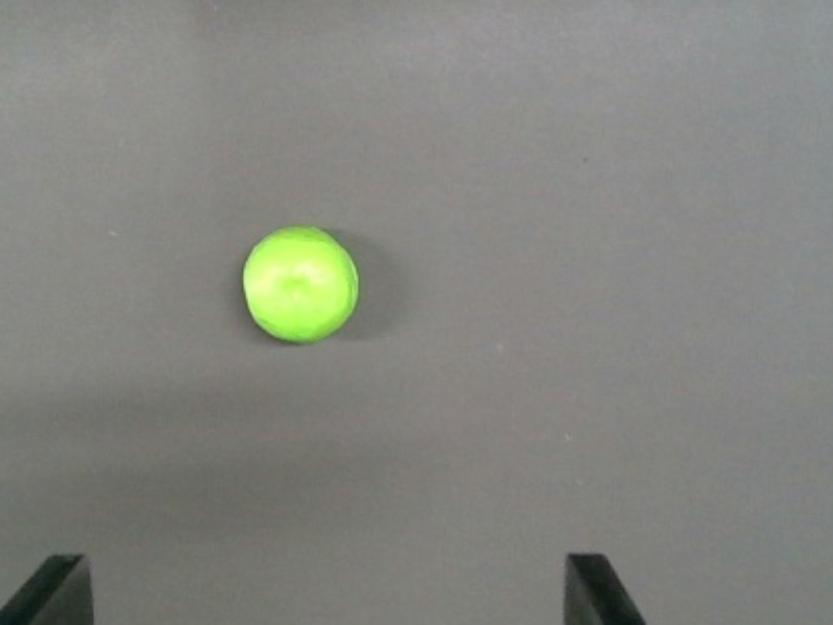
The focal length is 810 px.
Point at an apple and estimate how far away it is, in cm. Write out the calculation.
Location: (300, 286)
Endpoints: (242, 286), (359, 286)
Size in pixels = 359 − 242 = 117 px
True size ≈ 7.7 cm
Depth = focal length × true size / size in pixels = 810 × 7.7 / 117 = 53.3 cm
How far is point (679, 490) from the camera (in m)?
0.61
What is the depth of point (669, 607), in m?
0.63
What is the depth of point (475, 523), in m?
0.62
